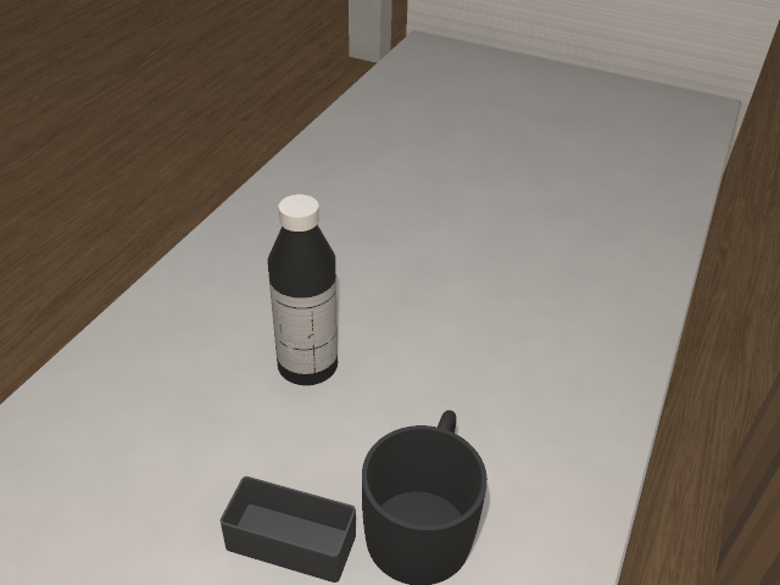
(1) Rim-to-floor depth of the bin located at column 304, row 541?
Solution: roughly 3.3cm
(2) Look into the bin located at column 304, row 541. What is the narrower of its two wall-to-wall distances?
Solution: roughly 3.8cm
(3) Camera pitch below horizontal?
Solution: roughly 41°
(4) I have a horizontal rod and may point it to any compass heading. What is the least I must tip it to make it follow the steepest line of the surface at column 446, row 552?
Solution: roughly 88°
